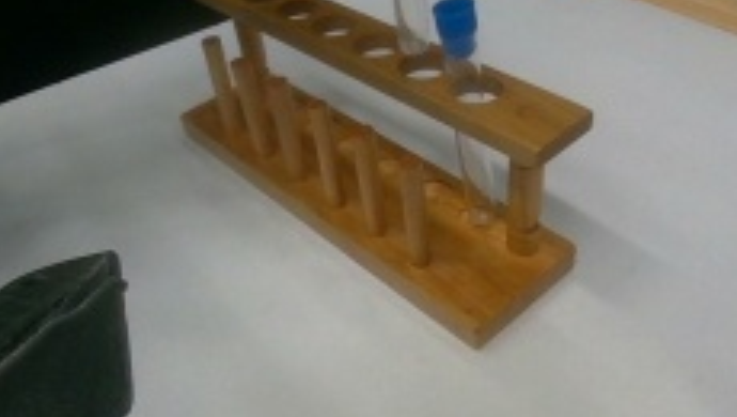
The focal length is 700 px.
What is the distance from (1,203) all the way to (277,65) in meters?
0.20

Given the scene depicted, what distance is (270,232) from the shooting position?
361 millimetres

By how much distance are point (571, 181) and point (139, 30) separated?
37.01 inches

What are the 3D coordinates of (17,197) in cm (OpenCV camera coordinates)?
(-20.2, -0.6, 40.9)

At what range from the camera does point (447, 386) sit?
0.28m

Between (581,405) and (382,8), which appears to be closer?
(581,405)

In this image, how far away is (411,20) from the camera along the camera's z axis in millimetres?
291

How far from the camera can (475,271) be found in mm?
305

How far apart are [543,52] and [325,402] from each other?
29.8cm

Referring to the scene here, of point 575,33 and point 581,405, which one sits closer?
point 581,405

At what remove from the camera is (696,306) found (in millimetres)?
295

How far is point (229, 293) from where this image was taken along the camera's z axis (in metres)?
0.33

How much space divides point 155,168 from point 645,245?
276 mm

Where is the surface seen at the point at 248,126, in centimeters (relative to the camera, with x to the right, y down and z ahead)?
(-6.3, -4.3, 37.4)

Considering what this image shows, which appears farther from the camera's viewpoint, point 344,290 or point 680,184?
point 680,184

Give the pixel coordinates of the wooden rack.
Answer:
(392, 158)

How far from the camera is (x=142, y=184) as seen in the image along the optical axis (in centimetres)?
40.5

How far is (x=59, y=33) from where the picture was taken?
3.639 ft
